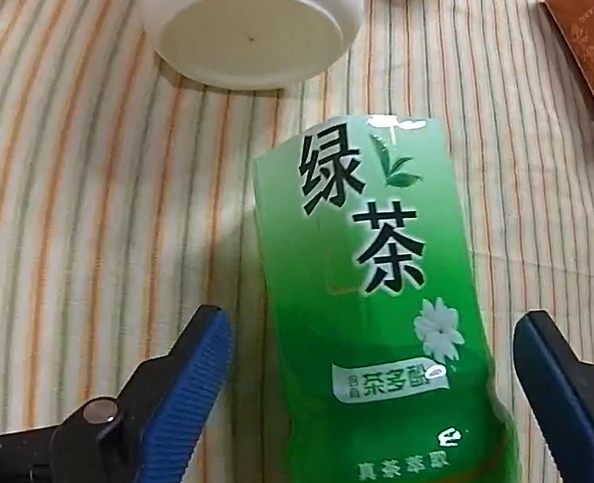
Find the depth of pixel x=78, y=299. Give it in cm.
13.7 cm
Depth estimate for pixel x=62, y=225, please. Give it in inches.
5.5 in
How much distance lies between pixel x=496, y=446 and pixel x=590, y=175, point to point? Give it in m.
0.176 m
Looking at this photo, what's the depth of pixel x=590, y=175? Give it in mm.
215 mm
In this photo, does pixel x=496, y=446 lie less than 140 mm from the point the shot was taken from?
Yes
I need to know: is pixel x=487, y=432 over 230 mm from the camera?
No
